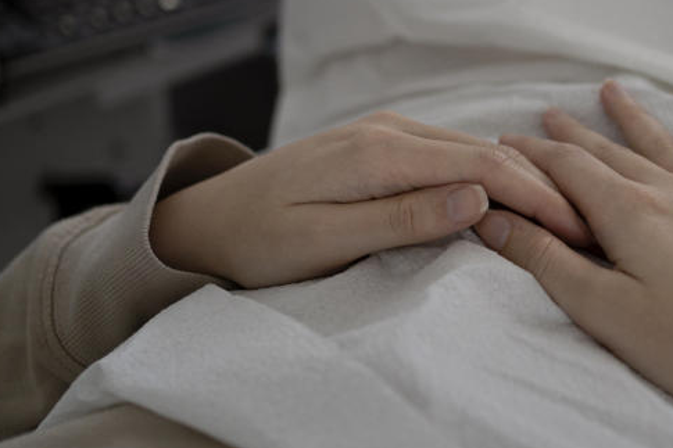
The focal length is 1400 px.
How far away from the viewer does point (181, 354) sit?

46.2 centimeters

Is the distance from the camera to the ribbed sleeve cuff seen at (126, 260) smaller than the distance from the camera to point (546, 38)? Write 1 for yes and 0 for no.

1

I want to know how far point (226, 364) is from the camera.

45.0 centimeters

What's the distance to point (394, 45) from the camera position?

70.2 centimeters

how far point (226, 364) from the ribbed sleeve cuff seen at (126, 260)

8.3 centimeters

